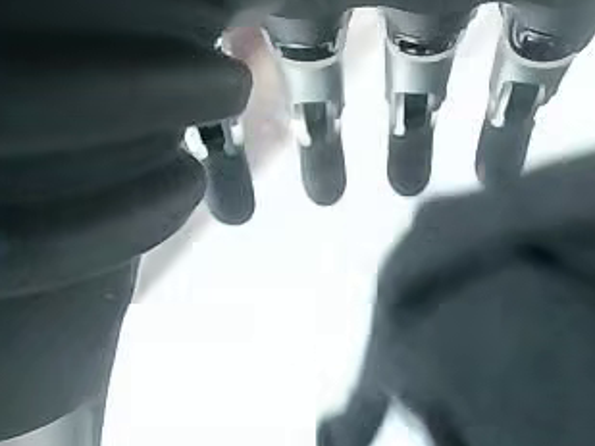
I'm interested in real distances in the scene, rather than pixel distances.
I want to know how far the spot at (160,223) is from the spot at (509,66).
0.089 m.
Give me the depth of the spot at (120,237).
0.073 m.
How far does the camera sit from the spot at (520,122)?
0.151 m.
